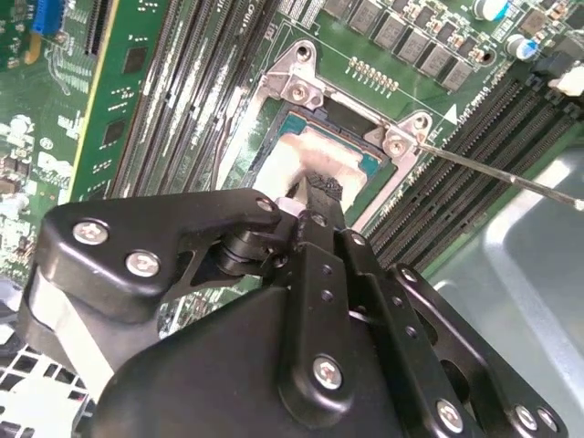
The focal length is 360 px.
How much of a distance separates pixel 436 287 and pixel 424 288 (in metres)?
0.088

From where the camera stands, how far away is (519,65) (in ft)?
0.439

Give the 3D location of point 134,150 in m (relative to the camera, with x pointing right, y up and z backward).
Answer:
(-0.068, 0.029, -0.157)

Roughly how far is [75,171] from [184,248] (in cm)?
7.0

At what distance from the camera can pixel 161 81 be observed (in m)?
0.141

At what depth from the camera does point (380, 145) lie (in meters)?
0.154

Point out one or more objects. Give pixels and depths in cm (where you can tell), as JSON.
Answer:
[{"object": "cpu", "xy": [306, 151], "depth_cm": 15.1}, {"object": "lever rod", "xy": [497, 176]}]

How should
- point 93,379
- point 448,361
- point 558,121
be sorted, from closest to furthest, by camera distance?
1. point 93,379
2. point 448,361
3. point 558,121

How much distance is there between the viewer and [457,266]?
7.35 inches

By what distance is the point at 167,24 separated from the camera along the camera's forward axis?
12.8 centimetres

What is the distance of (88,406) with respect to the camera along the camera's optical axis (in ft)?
0.783

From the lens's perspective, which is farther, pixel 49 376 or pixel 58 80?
pixel 49 376

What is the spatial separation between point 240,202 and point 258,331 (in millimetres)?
46

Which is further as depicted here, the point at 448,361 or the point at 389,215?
the point at 389,215

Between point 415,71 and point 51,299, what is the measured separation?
13.8cm

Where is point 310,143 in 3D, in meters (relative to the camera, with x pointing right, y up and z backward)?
(0.008, 0.030, -0.149)

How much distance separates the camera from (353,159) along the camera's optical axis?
0.499 feet

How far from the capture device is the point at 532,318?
0.142 meters
